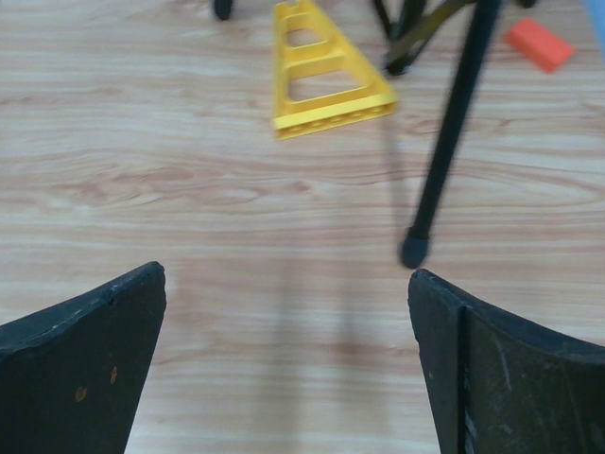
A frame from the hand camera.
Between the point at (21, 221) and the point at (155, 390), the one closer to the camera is the point at (155, 390).
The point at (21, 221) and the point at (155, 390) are 15.0 cm apart.
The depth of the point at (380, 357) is 24.6 cm.
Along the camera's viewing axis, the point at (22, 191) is 28.2 cm out.
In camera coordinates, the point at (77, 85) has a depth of 32.1 cm.
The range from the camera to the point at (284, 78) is 31.4 cm.
